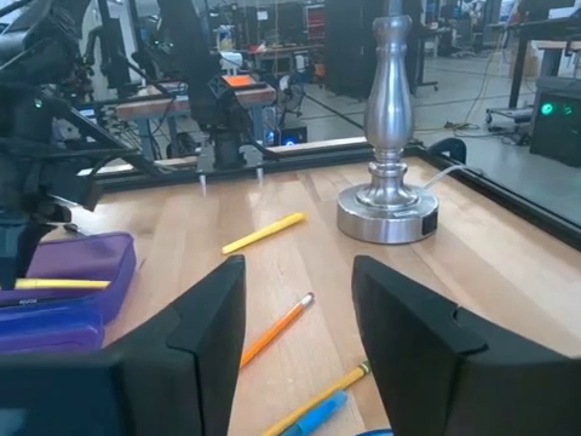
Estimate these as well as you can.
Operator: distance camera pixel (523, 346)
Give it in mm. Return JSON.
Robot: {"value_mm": 64}
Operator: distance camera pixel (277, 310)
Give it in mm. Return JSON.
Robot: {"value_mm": 360}
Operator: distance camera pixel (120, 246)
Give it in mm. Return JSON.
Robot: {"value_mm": 422}
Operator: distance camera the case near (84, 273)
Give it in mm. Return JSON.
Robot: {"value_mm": 429}
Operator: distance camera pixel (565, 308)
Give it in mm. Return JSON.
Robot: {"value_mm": 345}
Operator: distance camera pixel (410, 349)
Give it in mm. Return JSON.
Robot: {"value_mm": 77}
